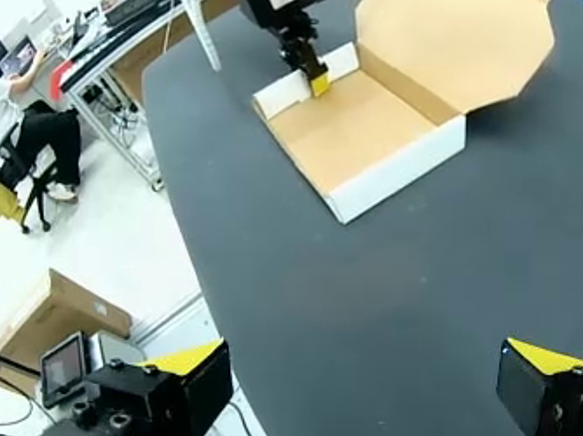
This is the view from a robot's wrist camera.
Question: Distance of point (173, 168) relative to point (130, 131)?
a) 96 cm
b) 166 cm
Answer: b

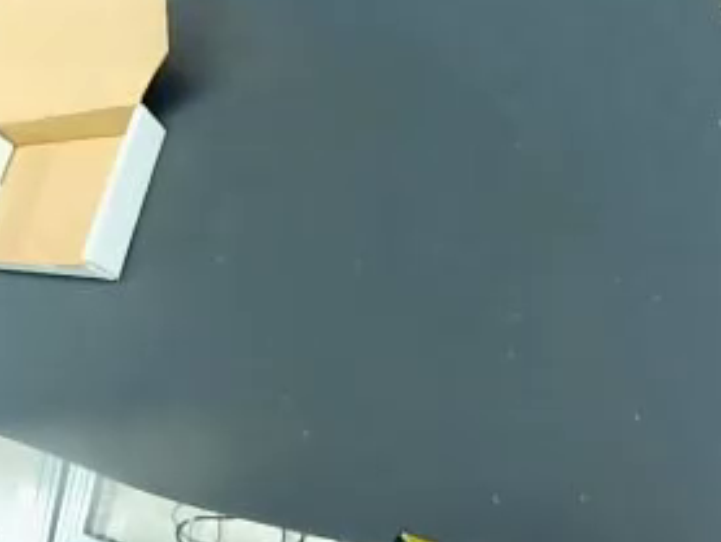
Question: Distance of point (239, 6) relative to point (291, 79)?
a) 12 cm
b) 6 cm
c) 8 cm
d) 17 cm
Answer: a

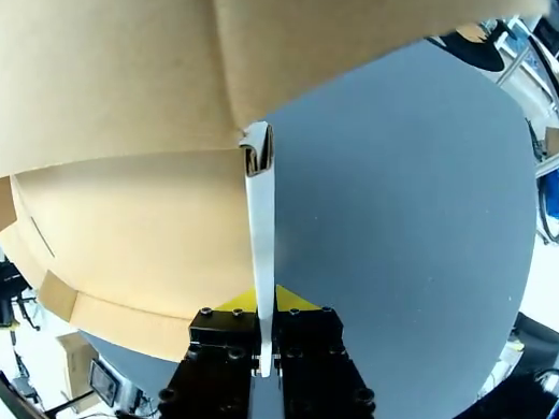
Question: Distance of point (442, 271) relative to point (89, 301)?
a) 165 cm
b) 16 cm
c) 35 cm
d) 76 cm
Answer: c

